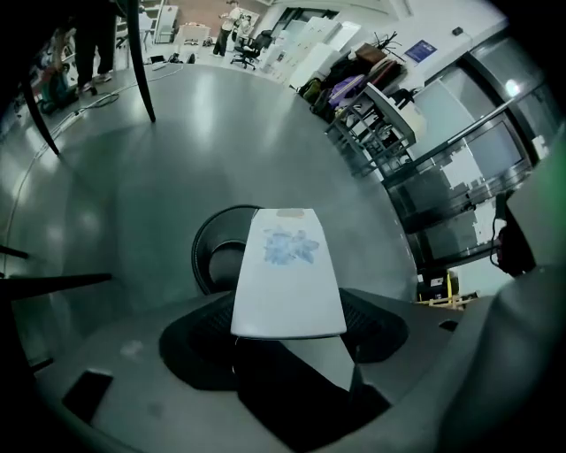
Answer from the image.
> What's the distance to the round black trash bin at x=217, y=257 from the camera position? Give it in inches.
About 17.1 inches from the camera.
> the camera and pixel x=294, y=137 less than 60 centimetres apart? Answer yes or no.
no
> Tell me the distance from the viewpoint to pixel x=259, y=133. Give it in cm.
Depth: 81.8 centimetres.
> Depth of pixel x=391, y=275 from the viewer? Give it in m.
Estimated at 1.098 metres.
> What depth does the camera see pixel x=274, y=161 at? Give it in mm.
Its depth is about 782 millimetres.
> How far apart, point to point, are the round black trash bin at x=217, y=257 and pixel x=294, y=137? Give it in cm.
108.4 centimetres or so.
